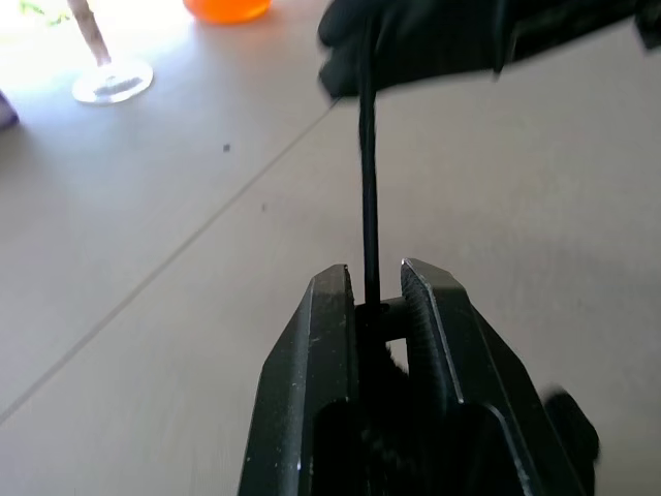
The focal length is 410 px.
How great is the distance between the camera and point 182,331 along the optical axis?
169mm

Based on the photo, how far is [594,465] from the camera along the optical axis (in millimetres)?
123

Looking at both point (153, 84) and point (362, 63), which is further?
point (153, 84)

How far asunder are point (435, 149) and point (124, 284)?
0.18m

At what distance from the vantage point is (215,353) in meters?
0.16

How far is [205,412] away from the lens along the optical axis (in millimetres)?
144

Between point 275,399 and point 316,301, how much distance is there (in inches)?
0.87

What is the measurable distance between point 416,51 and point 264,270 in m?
0.12

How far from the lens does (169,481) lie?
0.13 m

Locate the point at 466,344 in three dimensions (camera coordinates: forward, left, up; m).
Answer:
(0.064, -0.021, -0.015)

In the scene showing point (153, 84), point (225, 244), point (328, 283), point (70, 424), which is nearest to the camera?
point (328, 283)

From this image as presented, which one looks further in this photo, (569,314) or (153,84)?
(153,84)

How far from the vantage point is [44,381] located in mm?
157

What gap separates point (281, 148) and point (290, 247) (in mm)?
86

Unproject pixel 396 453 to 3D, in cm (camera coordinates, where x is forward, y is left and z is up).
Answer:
(6.8, -1.1, -3.4)

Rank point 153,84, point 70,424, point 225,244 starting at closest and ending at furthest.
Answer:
point 70,424
point 225,244
point 153,84

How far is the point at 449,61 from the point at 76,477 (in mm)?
167

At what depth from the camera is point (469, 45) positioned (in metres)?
0.09

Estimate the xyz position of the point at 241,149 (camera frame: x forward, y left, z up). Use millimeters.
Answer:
(258, 57, 63)

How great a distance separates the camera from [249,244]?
201 mm

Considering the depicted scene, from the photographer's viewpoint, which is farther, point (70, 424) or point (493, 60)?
point (70, 424)

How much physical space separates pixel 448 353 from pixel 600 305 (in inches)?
5.38

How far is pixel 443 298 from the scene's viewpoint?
0.245 feet
